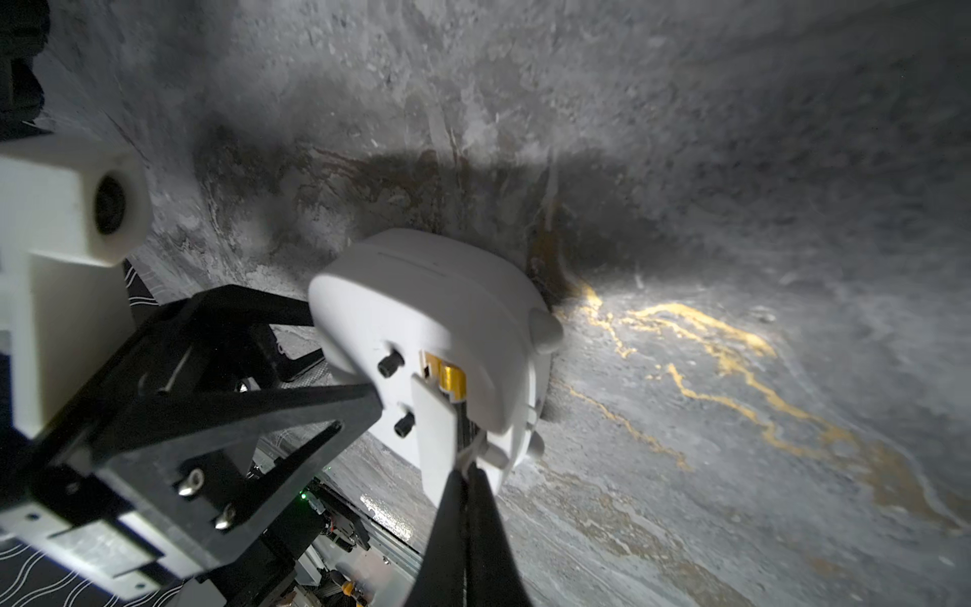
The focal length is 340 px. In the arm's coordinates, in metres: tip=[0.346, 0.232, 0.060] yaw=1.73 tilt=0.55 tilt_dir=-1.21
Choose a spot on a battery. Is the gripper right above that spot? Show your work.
Battery: pixel (453, 379)
Going straight down, the gripper lands at: (496, 451)
Gap right in the image ≈ -0.015 m
Gap up in the image ≈ 0.022 m
Image right, in the arm's axes = (cos(yaw), sin(yaw)) = (cos(1.73), sin(1.73)) = (-0.159, 0.987)
Image up, in the arm's axes = (-sin(yaw), cos(yaw)) = (-0.987, -0.159)
Move = gap right × image right + gap up × image up = -0.015 × (-0.159, 0.987) + 0.022 × (-0.987, -0.159) = (-0.019, -0.018) m
Goal = tip + move = (0.346, 0.232) + (-0.019, -0.018) = (0.327, 0.214) m
Length of the move = √((-0.019)² + (-0.018)²) = 0.026 m
Lined up (within 0.02 m)? 0.026 ≥ 0.02, so no
